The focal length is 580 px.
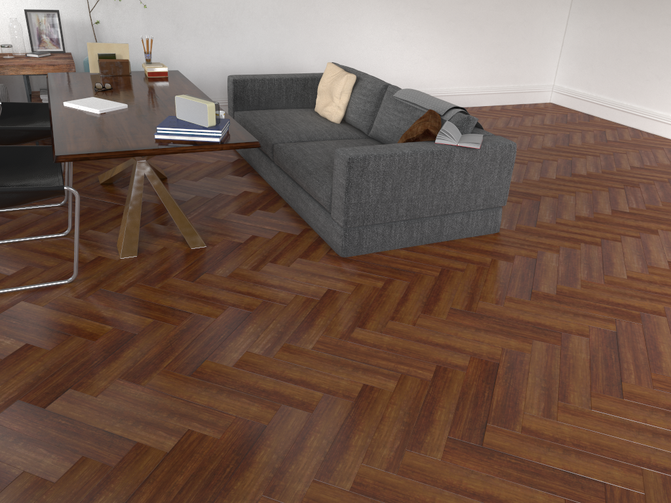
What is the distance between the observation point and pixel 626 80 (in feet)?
23.6

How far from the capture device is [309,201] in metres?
3.96

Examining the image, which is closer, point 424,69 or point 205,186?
point 205,186

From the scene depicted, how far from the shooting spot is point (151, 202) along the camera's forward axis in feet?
14.0

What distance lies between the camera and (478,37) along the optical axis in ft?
24.3

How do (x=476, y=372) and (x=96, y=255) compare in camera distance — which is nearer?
(x=476, y=372)

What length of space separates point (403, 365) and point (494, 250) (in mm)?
1467

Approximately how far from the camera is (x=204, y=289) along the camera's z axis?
10.4 feet

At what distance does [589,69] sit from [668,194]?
336cm

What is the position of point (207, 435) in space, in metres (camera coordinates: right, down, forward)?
(-0.49, 0.66, 2.22)

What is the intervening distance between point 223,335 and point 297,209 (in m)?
1.59

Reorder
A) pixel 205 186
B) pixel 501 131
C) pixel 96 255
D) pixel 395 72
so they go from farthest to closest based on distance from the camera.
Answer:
pixel 395 72 → pixel 501 131 → pixel 205 186 → pixel 96 255

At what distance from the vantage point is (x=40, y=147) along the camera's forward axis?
11.3 ft

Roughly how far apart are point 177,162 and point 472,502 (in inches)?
157

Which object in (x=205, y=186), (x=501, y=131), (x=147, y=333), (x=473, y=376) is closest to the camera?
(x=473, y=376)

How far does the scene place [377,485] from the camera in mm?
2044

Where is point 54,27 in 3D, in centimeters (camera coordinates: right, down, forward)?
(-256, -216, 530)

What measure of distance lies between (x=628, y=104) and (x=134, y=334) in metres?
6.79

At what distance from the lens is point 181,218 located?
12.3 ft

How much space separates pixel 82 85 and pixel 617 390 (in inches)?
154

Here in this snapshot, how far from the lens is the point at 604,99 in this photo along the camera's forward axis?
7491mm

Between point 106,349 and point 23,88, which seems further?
point 23,88

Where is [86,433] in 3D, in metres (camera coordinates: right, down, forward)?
(-0.94, 0.64, 2.19)
